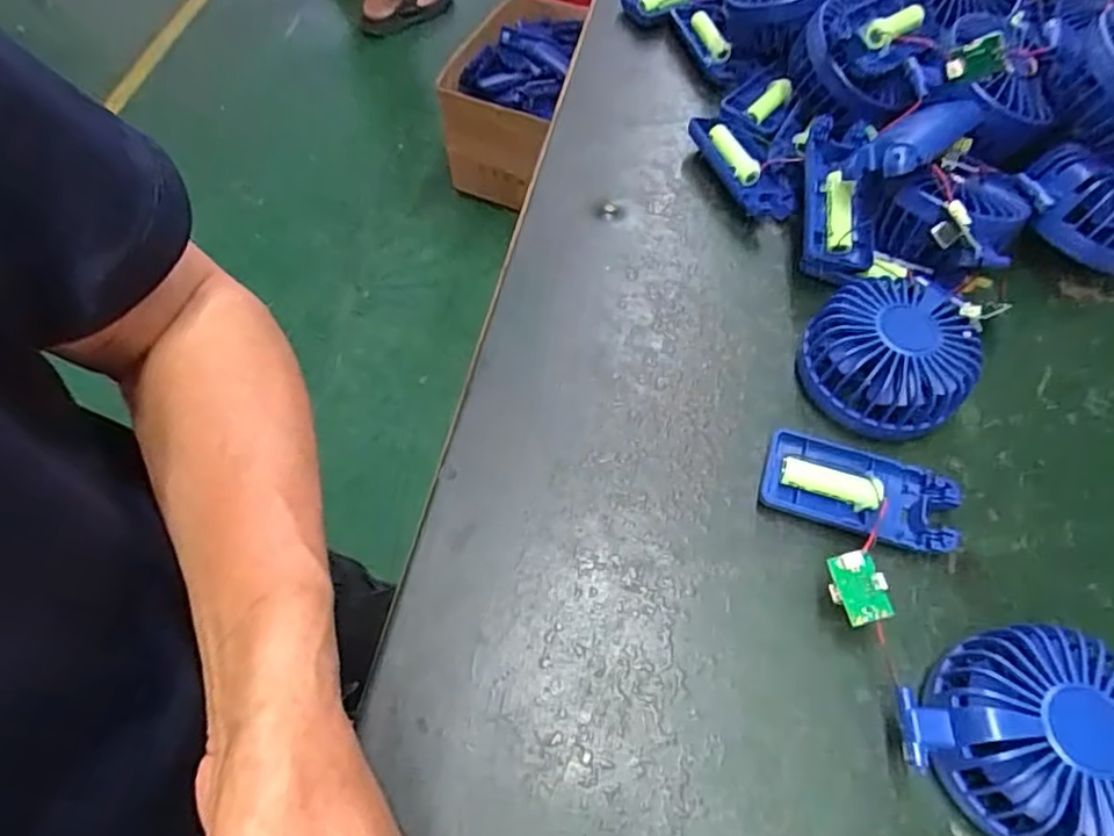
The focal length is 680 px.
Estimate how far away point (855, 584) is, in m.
0.301
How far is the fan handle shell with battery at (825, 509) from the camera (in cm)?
35.0
